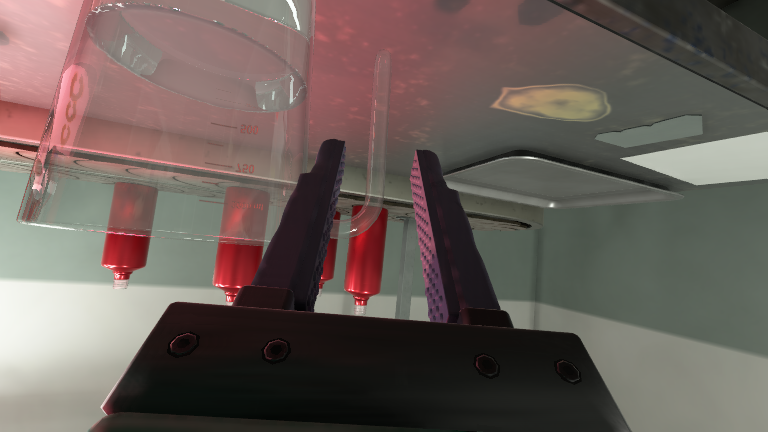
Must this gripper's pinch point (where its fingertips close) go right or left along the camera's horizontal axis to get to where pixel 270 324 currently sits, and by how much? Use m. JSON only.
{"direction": "left", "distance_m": 0.018}

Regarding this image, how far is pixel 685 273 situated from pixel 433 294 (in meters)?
1.42

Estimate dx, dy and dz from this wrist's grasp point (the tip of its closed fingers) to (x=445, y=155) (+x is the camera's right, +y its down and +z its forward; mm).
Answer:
(92, -60, 313)

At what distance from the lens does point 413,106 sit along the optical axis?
0.33 metres

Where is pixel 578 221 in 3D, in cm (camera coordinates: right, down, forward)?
(87.8, 2.5, 148.0)

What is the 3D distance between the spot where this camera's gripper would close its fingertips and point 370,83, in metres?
0.15

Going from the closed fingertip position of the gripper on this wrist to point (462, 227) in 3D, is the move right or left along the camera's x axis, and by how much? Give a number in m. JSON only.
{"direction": "right", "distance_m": 0.029}

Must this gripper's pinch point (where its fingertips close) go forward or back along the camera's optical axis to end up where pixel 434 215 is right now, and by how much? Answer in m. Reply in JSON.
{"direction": "back", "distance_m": 0.050}

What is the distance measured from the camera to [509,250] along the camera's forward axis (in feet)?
5.25

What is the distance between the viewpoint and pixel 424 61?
0.25 m

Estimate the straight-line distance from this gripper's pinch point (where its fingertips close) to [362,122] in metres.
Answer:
0.23

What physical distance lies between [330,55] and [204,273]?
3.524 ft

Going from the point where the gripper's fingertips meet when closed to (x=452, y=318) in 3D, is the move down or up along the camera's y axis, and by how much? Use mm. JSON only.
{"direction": "down", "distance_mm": 54}

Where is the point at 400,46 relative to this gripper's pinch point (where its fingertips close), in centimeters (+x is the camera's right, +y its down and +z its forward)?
(1.4, -9.1, 6.5)

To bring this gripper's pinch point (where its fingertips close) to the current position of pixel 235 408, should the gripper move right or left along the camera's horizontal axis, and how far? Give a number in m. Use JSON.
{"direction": "left", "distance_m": 0.019}

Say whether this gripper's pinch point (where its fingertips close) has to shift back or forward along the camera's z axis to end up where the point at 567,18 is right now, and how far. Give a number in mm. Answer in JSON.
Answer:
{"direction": "forward", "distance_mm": 23}

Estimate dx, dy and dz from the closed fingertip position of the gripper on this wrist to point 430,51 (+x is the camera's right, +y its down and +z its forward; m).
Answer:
(0.036, -0.089, 0.067)

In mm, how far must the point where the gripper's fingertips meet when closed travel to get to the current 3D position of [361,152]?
349

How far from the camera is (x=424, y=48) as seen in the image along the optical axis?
0.23 metres

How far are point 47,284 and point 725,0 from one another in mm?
2276
